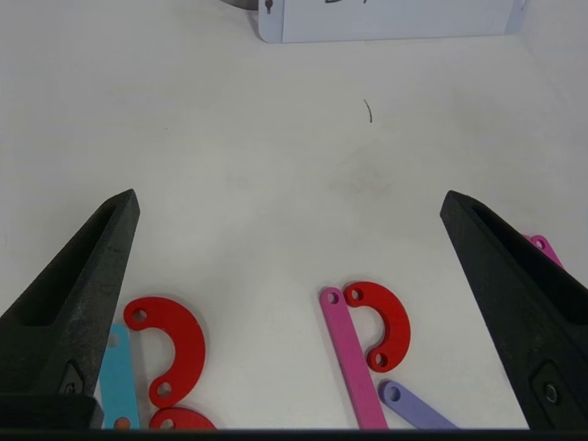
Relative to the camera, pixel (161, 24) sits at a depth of 36.0 cm.
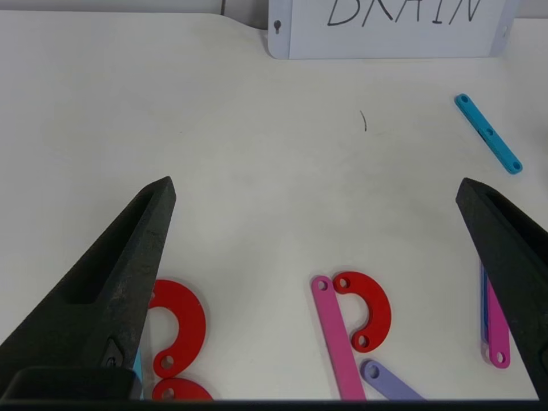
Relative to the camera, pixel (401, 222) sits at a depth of 36.3 cm.
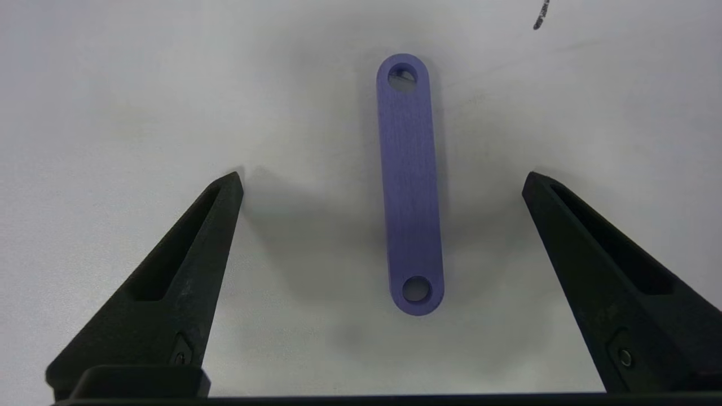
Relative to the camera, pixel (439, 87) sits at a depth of 13.0 cm.
